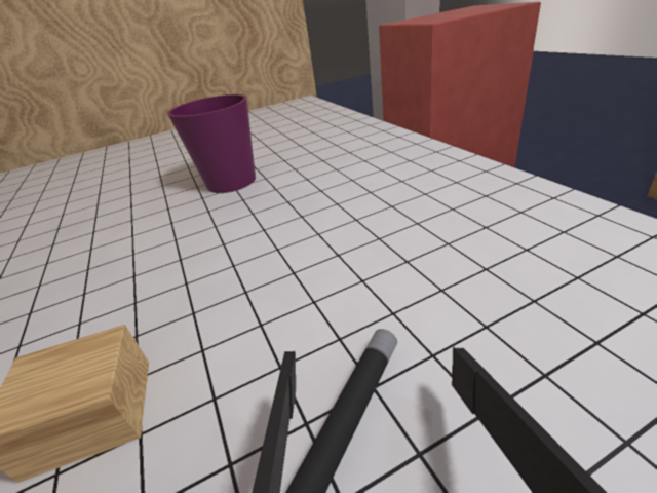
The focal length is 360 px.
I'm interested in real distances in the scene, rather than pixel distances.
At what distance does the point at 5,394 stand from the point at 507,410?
0.661 ft

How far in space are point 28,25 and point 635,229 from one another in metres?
0.727

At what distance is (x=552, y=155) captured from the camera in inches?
82.15

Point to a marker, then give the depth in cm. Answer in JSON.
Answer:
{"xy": [344, 417], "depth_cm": 15.0}

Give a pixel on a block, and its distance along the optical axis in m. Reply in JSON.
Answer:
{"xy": [71, 403], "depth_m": 0.151}

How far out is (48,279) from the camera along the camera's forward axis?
0.291m

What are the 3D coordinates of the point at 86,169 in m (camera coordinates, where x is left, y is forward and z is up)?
(0.341, 0.514, 0.108)

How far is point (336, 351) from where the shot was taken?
19.4 centimetres

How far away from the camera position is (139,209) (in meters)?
0.380

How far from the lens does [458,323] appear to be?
0.652 feet

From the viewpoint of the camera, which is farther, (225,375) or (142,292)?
(142,292)

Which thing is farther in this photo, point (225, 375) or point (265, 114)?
point (265, 114)

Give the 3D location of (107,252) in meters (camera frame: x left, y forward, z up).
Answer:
(0.191, 0.315, -0.005)

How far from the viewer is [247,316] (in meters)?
0.225

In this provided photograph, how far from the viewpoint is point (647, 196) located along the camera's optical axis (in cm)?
162.1

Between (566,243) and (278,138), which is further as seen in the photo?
(278,138)

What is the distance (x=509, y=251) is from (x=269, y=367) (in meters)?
0.171

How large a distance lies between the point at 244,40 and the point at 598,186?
1.827 meters

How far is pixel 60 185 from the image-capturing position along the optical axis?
475mm

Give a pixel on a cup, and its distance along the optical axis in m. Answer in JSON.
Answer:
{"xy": [218, 140], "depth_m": 0.345}
